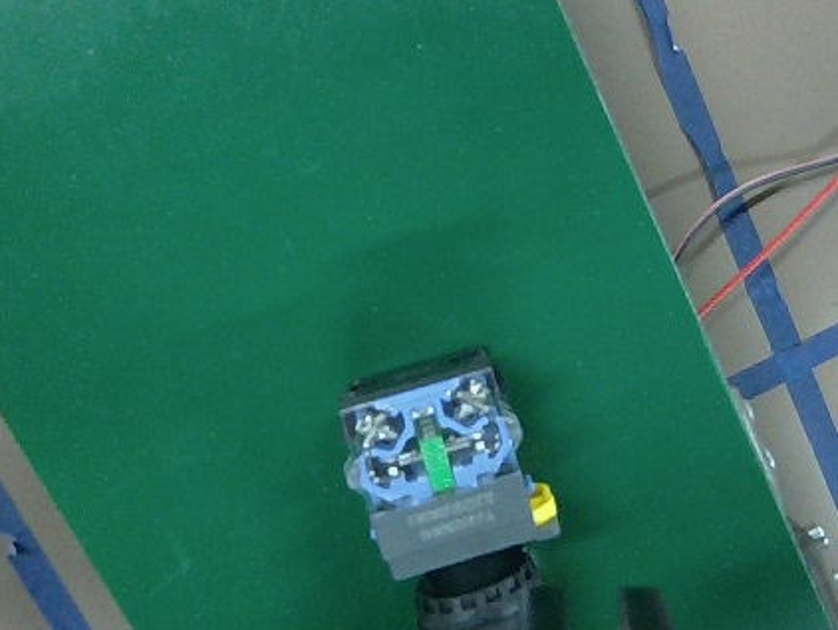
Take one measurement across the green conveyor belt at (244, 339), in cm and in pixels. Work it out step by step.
True size ≈ 14.7 cm
Endpoints: (20, 437), (630, 172)
Size in the image = sqrt((630 - 20)^2 + (437 - 172)^2) = 665 px
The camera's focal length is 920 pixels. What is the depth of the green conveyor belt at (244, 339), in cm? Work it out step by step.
Depth = focal length * true size / size in the image = 920 * 14.7 / 665 = 20.3 cm
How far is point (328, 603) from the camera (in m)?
0.22
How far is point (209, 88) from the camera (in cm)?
19.7
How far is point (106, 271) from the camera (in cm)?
20.0
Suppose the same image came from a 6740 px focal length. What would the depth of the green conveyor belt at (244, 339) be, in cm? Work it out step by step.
Depth = focal length * true size / size in the image = 6740 * 14.7 / 665 = 149.0 cm
